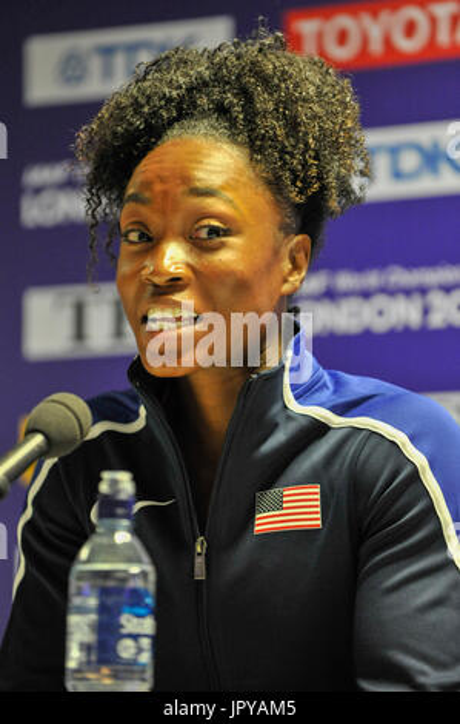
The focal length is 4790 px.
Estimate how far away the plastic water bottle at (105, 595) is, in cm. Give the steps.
Edges: (116, 470), (108, 691)
True span ≈ 15.3 cm
Apparent span = √((116 - 108)² + (691 - 470)²) = 221 px
Depth = focal length · true span / apparent span = 4790 · 15.3 / 221 = 331.6 cm
